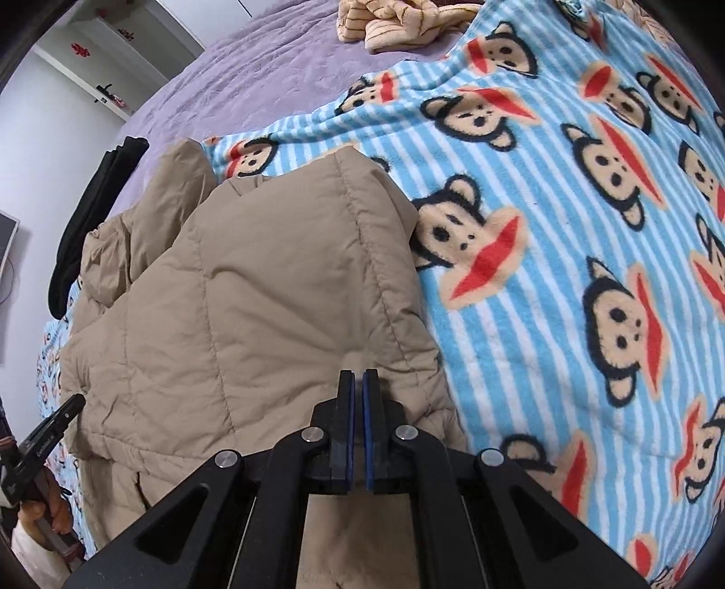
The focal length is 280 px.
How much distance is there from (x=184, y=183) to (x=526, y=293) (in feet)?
0.869

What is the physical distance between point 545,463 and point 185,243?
0.823 feet

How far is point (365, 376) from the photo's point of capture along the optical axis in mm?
110

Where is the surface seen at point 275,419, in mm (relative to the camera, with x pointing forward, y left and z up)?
(123, 38, -53)

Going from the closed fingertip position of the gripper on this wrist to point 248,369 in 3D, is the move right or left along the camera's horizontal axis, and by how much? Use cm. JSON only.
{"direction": "left", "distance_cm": 5.2}

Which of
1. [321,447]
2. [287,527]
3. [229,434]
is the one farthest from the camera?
[229,434]

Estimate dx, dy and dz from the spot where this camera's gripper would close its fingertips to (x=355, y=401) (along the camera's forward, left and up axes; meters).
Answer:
(-0.027, 0.001, 0.002)

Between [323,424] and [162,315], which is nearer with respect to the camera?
[323,424]

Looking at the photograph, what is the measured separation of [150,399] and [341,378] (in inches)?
5.16

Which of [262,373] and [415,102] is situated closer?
[262,373]

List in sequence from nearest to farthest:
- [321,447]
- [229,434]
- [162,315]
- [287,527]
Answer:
1. [287,527]
2. [321,447]
3. [229,434]
4. [162,315]

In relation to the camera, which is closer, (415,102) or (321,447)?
(321,447)

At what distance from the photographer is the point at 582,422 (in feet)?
0.319

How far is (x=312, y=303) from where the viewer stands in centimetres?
12.6

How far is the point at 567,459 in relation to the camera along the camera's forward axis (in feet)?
0.317

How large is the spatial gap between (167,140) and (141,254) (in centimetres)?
35.5

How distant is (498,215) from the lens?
5.42 inches

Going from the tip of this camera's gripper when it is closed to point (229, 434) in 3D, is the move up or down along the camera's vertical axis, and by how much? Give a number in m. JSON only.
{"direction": "down", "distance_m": 0.026}

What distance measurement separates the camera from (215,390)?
0.126 metres

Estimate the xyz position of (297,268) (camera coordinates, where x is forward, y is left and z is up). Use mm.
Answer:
(127, 26, 19)

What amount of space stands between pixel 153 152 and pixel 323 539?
2.042 feet

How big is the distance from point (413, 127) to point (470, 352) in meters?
0.171

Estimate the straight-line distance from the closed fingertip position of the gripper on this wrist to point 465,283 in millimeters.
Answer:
77

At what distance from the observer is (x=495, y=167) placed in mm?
142

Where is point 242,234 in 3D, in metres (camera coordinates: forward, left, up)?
(0.139, 0.061, 0.040)

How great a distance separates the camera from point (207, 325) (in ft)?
0.446

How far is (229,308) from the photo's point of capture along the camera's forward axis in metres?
0.134
